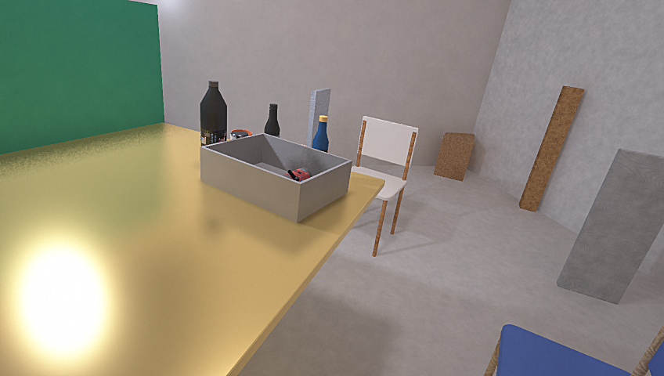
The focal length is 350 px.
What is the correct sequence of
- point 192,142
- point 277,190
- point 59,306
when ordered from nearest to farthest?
1. point 59,306
2. point 277,190
3. point 192,142

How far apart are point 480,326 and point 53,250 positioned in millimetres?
1941

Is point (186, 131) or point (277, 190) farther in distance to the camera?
point (186, 131)

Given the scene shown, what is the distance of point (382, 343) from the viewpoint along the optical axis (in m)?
1.72

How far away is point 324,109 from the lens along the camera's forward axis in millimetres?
2774

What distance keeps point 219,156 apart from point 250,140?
233 mm

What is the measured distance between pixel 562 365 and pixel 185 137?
1.69 meters

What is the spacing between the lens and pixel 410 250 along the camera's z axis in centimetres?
255.5

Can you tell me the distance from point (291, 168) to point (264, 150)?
0.14 m

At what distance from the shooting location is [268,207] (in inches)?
40.66

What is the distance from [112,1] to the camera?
4.484 ft

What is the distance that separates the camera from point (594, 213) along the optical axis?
7.025ft

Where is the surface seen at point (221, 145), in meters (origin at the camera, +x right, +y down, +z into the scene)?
(-0.375, -0.145, 1.183)

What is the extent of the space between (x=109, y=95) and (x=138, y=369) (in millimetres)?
1305

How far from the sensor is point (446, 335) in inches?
71.89

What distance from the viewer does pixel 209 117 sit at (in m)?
1.16

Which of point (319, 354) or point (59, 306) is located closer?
point (59, 306)

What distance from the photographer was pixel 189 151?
141.3 cm

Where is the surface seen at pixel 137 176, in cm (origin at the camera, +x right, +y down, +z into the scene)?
(-63.4, -3.7, 113.7)

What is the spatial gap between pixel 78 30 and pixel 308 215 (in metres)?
1.11

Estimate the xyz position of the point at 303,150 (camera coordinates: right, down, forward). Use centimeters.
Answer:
(-10.4, -13.6, 127.3)

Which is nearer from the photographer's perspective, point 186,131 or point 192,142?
point 192,142

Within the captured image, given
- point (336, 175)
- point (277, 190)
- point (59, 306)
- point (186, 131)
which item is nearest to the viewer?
point (59, 306)
